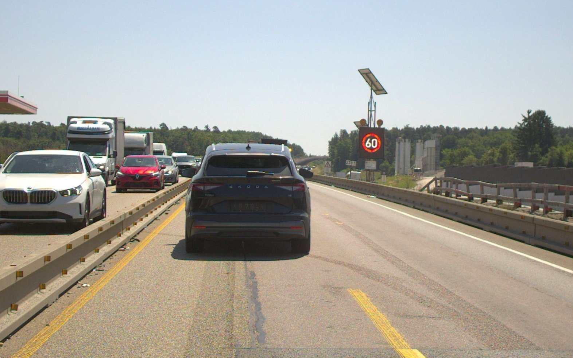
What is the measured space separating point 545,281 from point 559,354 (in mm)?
5824

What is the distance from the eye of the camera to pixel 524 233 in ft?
78.2

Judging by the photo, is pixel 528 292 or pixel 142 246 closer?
pixel 528 292

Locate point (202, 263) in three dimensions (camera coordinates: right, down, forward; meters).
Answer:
(-1.13, 1.13, 16.87)

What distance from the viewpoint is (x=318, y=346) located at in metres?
9.74

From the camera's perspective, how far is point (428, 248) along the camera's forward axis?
1981cm

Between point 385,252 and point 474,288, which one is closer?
point 474,288

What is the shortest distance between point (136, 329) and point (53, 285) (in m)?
1.89

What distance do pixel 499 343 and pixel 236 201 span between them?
23.0ft

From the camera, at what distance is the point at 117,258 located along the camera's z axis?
17.0 meters

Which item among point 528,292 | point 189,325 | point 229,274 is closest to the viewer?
point 189,325

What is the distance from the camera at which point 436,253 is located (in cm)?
1902

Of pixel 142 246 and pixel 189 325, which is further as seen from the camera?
pixel 142 246

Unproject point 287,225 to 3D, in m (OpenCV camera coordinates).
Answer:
(0.01, 0.62, 16.74)

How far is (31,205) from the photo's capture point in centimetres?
2260

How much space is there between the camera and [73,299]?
41.7 ft

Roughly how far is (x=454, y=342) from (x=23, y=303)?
3588 millimetres

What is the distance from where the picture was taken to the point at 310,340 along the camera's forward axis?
1016 cm

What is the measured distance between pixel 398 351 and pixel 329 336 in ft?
3.06

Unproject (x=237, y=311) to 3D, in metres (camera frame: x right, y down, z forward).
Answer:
(-0.46, 1.24, 11.79)

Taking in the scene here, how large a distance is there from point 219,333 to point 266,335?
391mm

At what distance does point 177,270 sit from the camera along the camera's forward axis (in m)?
15.7

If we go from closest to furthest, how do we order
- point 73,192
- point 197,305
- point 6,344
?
point 6,344
point 197,305
point 73,192
